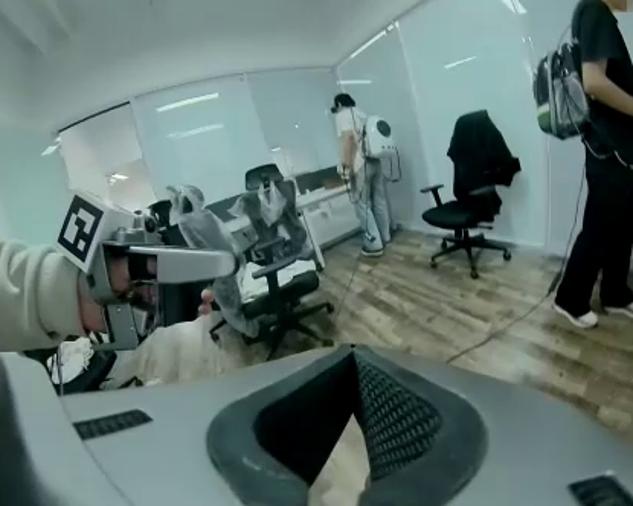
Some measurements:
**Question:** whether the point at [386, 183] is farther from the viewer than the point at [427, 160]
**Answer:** Yep.

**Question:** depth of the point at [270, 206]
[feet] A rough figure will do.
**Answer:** About 6 ft.

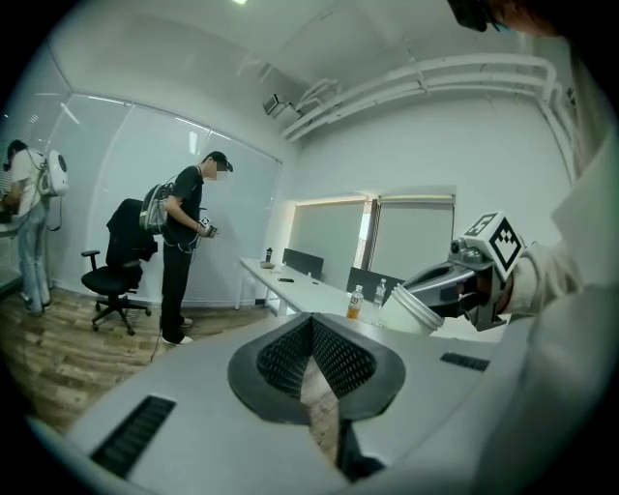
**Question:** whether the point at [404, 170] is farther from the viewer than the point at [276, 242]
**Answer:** Nope.

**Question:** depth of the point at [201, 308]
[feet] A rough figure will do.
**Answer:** About 5 ft.

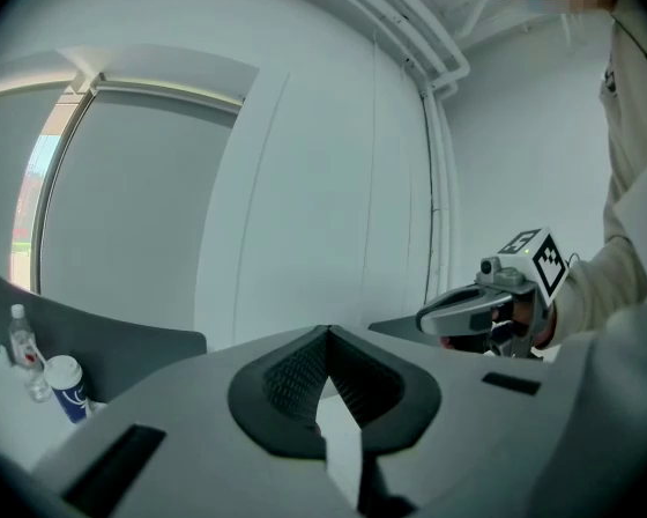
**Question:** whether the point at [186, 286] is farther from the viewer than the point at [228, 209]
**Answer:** Yep.

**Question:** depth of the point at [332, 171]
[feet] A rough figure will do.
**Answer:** About 2 ft.

